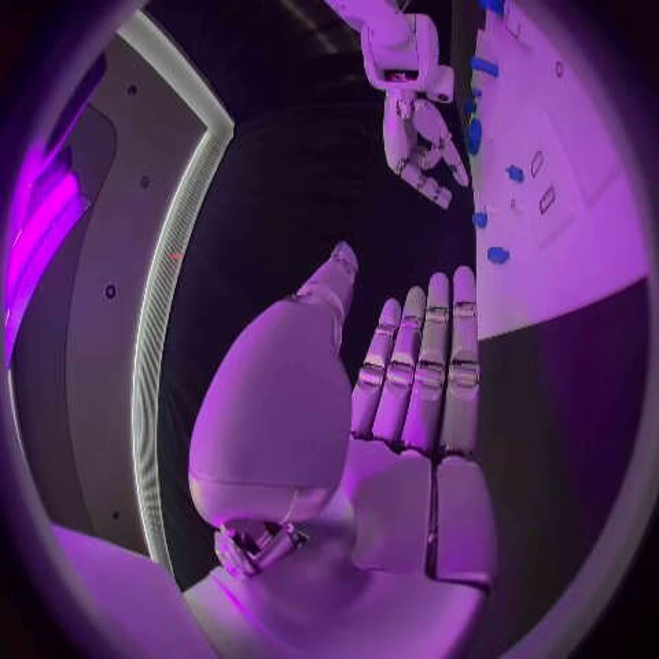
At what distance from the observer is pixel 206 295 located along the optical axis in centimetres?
92.1

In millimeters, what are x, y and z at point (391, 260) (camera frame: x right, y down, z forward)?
(209, -207, 656)

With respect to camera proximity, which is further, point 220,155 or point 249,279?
point 220,155

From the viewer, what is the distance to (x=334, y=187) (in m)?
0.821

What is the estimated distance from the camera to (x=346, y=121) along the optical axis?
89.4 cm

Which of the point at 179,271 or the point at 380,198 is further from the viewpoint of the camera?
the point at 179,271

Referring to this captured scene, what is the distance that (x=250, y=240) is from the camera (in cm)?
89.6

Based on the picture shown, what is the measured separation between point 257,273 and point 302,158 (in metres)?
0.624

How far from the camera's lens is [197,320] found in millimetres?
915

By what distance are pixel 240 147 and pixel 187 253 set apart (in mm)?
819

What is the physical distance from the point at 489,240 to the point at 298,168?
1.042 metres

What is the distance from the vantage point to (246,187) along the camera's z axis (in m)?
0.994

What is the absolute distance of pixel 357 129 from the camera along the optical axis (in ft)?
2.818

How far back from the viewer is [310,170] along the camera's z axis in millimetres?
877

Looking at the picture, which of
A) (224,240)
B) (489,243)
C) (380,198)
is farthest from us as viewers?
(224,240)

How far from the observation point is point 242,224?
3.071ft

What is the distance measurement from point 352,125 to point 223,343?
125.7 centimetres

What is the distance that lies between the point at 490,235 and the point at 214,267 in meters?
1.213

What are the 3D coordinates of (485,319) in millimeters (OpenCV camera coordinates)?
(220, -12, 221)

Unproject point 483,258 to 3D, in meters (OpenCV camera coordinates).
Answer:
(0.233, -0.089, 0.230)

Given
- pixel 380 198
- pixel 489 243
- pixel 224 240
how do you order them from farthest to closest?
pixel 224 240
pixel 380 198
pixel 489 243

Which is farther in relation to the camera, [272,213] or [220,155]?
[220,155]

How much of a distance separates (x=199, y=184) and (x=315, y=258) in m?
1.308
